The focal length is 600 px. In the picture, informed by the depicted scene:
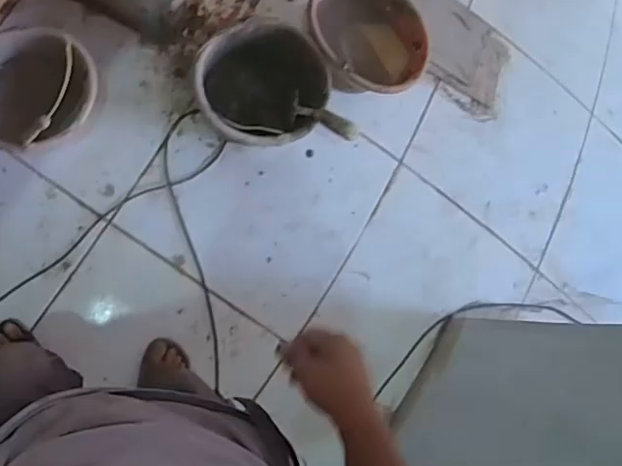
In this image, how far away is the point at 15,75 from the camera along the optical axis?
3.783ft

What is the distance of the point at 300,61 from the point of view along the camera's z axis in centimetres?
120.5

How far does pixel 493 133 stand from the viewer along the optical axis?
1.572 m

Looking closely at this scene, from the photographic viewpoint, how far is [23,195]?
4.030ft

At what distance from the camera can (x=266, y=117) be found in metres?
1.301

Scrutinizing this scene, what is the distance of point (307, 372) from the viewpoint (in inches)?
22.63

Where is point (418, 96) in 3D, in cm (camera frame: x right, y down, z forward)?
(29.5, -33.4, 151.4)

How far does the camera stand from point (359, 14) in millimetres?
1261

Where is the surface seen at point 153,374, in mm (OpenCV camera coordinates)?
(-320, 306, 1222)

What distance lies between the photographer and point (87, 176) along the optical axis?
1.268 meters

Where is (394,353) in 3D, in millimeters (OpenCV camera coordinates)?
(219, 290, 1441)

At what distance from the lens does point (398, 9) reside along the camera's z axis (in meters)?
1.310
